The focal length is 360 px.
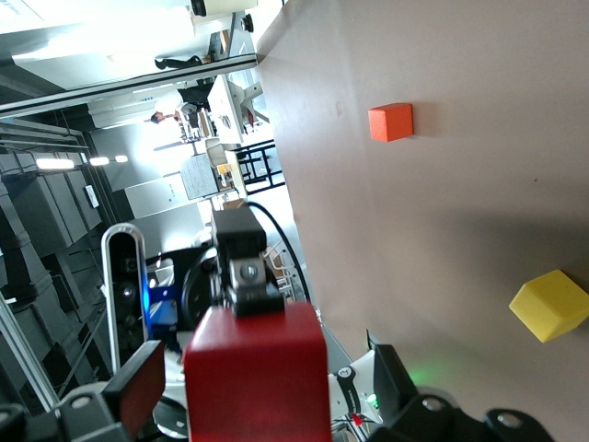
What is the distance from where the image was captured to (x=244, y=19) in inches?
52.45

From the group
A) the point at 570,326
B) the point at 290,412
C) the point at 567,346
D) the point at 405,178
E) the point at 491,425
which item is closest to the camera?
the point at 491,425

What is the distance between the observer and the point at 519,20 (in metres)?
0.342

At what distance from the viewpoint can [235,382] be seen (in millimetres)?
152

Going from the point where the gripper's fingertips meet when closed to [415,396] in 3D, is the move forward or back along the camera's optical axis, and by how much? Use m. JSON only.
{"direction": "back", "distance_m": 0.050}

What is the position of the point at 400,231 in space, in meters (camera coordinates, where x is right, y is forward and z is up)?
(0.200, 0.685, -0.017)

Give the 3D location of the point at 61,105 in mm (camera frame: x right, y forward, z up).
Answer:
(-795, 1190, 395)

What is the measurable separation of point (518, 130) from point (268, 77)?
40.41 inches

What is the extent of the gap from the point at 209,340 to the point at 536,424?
122 millimetres

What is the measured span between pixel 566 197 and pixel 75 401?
0.420m

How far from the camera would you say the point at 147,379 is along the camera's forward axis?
133 mm

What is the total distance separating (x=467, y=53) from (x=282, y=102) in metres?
0.835

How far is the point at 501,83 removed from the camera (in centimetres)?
38.1

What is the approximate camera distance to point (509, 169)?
0.404m

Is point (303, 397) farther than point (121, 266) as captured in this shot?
No

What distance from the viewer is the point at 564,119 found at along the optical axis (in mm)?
328

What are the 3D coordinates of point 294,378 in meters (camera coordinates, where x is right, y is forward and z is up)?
(-0.001, 0.153, -0.068)

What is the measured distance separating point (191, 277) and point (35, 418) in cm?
18.6

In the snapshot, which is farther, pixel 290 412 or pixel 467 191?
pixel 467 191

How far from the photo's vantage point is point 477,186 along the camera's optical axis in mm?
460

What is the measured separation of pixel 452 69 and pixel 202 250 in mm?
373

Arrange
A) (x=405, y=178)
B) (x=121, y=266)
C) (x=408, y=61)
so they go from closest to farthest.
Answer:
(x=121, y=266) → (x=408, y=61) → (x=405, y=178)

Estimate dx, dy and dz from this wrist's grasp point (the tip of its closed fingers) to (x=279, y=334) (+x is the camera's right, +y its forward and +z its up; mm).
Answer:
(3, -3, 9)

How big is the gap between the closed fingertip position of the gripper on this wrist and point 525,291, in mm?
327

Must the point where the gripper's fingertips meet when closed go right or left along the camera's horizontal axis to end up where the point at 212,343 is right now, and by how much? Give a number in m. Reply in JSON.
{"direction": "left", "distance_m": 0.026}

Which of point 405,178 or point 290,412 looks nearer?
point 290,412

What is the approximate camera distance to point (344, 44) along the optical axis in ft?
2.226
